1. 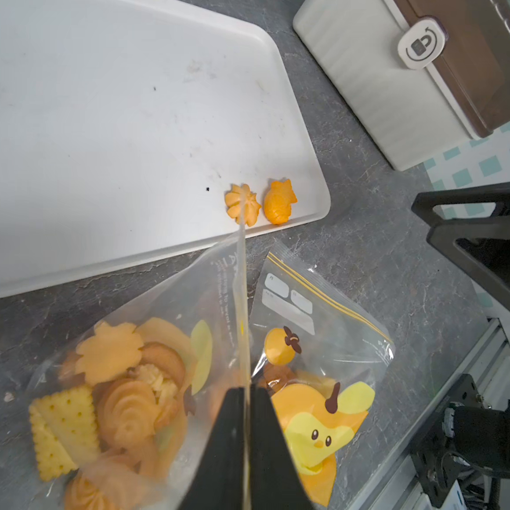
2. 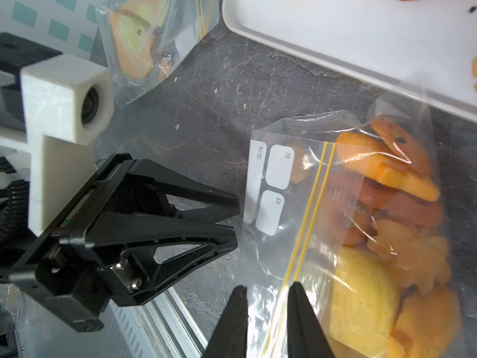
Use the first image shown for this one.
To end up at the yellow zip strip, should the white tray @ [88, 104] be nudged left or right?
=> Right
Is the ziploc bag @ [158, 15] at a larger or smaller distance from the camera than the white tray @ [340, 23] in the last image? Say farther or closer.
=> Farther
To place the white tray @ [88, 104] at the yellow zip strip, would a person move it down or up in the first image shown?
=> Down
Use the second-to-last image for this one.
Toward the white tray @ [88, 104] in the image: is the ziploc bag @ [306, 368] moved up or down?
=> Up
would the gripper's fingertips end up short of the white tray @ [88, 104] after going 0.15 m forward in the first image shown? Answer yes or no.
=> Yes
